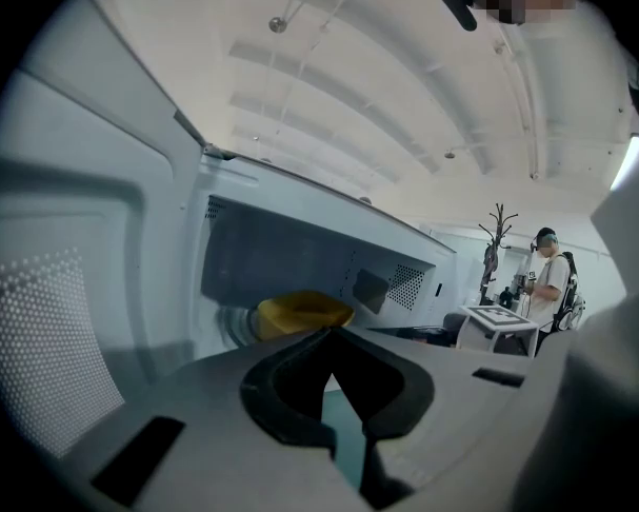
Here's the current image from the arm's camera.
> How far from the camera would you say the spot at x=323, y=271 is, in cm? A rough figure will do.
42 cm.
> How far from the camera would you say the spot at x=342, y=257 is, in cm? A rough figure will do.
43 cm.
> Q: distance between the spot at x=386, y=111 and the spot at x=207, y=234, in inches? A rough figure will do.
156 in.
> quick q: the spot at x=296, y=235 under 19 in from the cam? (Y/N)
Y.
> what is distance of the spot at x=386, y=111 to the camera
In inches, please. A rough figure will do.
93 in.
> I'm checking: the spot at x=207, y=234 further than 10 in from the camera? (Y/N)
N.
